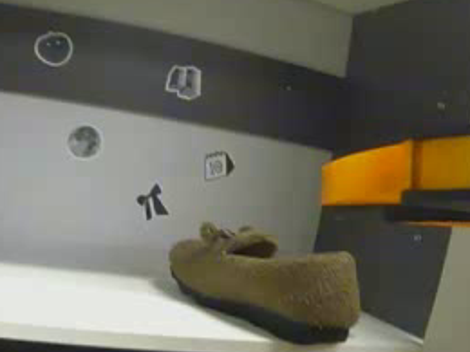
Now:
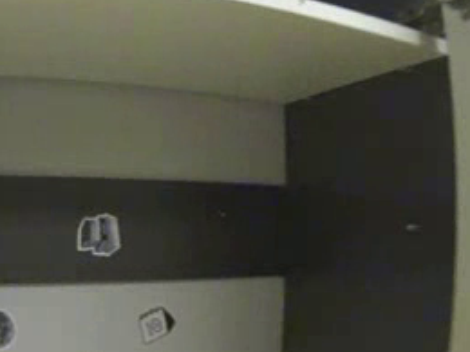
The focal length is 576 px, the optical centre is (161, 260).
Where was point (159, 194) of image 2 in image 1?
[240, 61]
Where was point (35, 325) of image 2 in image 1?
[117, 145]
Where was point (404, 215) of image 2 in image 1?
[433, 97]
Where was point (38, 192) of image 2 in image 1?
[142, 43]
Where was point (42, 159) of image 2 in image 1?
[150, 19]
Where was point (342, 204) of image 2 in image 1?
[387, 91]
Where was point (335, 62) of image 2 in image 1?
out of view
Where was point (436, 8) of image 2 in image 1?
out of view
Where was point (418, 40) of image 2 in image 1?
out of view
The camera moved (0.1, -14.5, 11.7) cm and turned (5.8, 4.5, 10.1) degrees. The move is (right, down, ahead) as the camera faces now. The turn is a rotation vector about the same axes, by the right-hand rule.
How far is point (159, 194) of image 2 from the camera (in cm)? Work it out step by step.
Match in image 1: (240, 61)
Lens distortion: too large to triangulate
Depth by eye ≈ 60.8 cm
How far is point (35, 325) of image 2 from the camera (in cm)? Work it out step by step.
Match in image 1: (117, 145)
Lens distortion: too large to triangulate
Depth by eye ≈ 56.9 cm
